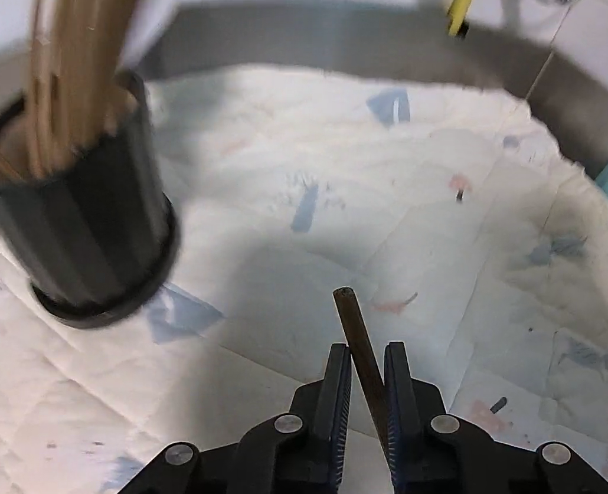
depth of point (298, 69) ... 298 mm
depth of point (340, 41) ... 291 mm
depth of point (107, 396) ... 167 mm
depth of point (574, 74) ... 336 mm
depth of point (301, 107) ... 301 mm
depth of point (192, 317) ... 203 mm
